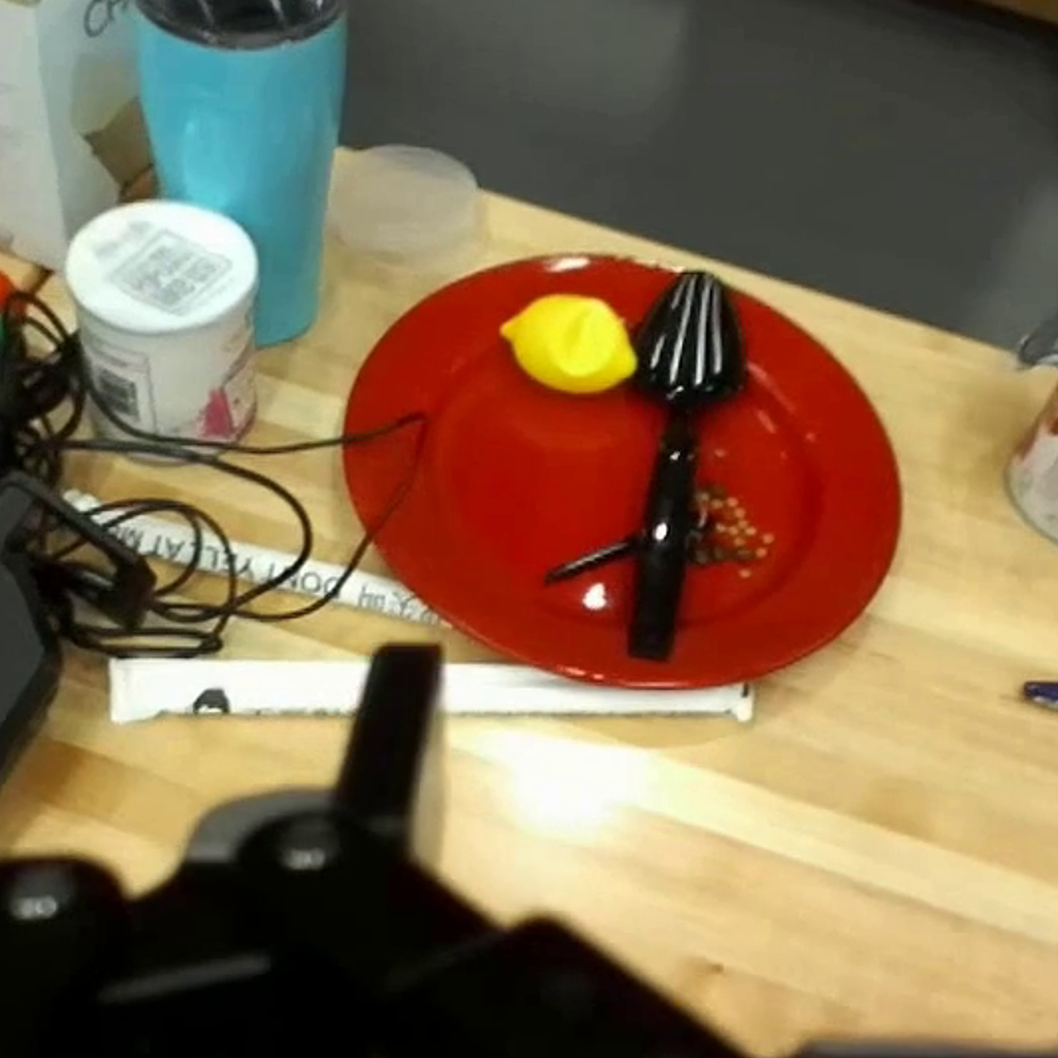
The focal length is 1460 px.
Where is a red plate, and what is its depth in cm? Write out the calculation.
Pixel: (452, 464)
Endpoints: (352, 391), (892, 556)
Apparent size = sqrt((892 - 352)**2 + (556 - 391)**2) = 565 px
Actual size ~ 26.8 cm
Depth = focal length * actual size / apparent size = 1460 * 26.8 / 565 = 69.3 cm
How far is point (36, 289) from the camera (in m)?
0.72
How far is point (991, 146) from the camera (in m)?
2.79
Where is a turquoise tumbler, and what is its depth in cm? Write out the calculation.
Pixel: (241, 128)
Endpoints: (150, 142), (339, 119)
Apparent size = sqrt((339 - 150)**2 + (142 - 119)**2) = 190 px
Actual size ~ 8.1 cm
Depth = focal length * actual size / apparent size = 1460 * 8.1 / 190 = 62.2 cm
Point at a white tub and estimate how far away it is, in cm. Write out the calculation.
Pixel: (166, 327)
Endpoints: (157, 433), (161, 200)
Apparent size = sqrt((161 - 157)**2 + (433 - 200)**2) = 233 px
Actual size ~ 10.0 cm
Depth = focal length * actual size / apparent size = 1460 * 10.0 / 233 = 62.7 cm
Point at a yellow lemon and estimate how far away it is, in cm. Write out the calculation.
Pixel: (573, 347)
Endpoints: (508, 345), (631, 345)
Apparent size = 631 - 508 = 123 px
Actual size ~ 6.0 cm
Depth = focal length * actual size / apparent size = 1460 * 6.0 / 123 = 71.2 cm
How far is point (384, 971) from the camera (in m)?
0.10
